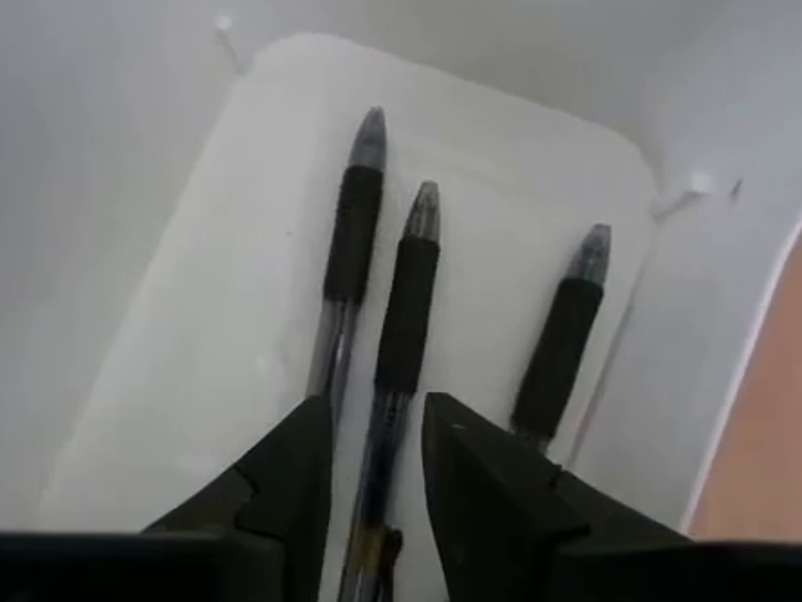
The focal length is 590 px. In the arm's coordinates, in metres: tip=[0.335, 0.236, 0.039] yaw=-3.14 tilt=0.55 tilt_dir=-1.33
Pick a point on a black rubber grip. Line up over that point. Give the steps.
Black rubber grip: pixel (360, 197)
Where the gripper would land: (389, 422)
Offset right in the image: about -0.007 m
Offset up in the image: about 0.058 m
Image right, in the arm's axes = (cos(yaw), sin(yaw)) = (cos(-3.14), sin(-3.14)) = (-1.000, -0.002)
Image up, in the arm's axes = (-sin(yaw), cos(yaw)) = (0.002, -1.000)
Move = offset right * image right + offset up * image up = -0.007 * (-1.000, -0.002) + 0.058 * (0.002, -1.000) = (0.007, -0.058) m
Target = tip + move = (0.335, 0.236) + (0.007, -0.058) = (0.342, 0.178) m
Distance to move = sqrt(0.007^2 + (-0.058)^2) = 0.058 m
Lined up before the move (within 0.02 m)? 0.058 >= 0.02, so no
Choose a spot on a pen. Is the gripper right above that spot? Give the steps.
Pen: pixel (412, 291)
Where the gripper would land: (389, 422)
Offset right in the image: about 0.006 m
Offset up in the image: about 0.032 m
Image right, in the arm's axes = (cos(yaw), sin(yaw)) = (cos(-3.14), sin(-3.14)) = (-1.000, -0.002)
Image up, in the arm's axes = (-sin(yaw), cos(yaw)) = (0.002, -1.000)
Move = offset right * image right + offset up * image up = 0.006 * (-1.000, -0.002) + 0.032 * (0.002, -1.000) = (-0.006, -0.032) m
Target = tip + move = (0.335, 0.236) + (-0.006, -0.032) = (0.329, 0.204) m
Distance to move = sqrt((-0.006)^2 + (-0.032)^2) = 0.033 m
Lined up (within 0.02 m)? 0.033 >= 0.02, so no
